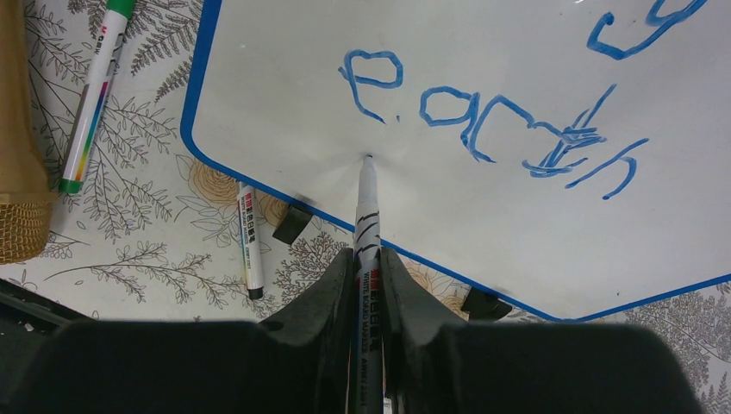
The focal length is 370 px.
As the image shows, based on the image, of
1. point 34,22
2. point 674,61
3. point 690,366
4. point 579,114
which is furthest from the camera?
point 690,366

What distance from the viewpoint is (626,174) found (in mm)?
167

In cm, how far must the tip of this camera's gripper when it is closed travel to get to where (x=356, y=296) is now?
3.0

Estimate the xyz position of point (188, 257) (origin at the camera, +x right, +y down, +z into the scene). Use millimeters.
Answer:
(-111, 28, 228)

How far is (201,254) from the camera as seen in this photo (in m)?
0.230

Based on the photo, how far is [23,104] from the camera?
17.9cm

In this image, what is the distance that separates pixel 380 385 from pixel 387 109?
0.357 feet

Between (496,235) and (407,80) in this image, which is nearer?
(407,80)

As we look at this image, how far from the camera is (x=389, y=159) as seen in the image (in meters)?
0.182

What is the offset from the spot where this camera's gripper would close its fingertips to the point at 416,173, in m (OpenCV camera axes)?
(0.025, -0.037, 0.038)

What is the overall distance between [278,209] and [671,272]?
9.43 inches

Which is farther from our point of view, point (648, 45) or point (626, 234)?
point (626, 234)

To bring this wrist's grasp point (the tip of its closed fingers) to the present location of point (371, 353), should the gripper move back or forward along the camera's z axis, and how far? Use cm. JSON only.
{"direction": "back", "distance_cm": 4.5}

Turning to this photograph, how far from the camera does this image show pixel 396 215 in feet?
0.712

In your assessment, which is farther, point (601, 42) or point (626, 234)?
point (626, 234)

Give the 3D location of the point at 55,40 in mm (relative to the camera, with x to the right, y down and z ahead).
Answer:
(-168, -91, 197)

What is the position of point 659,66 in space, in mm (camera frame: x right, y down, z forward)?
(101, -50, 128)

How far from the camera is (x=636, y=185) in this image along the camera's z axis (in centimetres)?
17.1

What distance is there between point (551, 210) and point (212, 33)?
0.177m

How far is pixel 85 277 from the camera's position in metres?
0.214

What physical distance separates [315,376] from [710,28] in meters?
0.155

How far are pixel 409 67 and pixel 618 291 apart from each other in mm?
209

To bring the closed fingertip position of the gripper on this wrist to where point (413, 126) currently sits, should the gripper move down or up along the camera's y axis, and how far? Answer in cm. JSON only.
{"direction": "up", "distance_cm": 5.6}

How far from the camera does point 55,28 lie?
0.644ft

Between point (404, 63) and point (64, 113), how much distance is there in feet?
0.626

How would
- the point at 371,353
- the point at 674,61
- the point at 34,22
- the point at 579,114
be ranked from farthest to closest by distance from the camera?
the point at 34,22
the point at 579,114
the point at 674,61
the point at 371,353

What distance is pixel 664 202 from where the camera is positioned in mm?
176
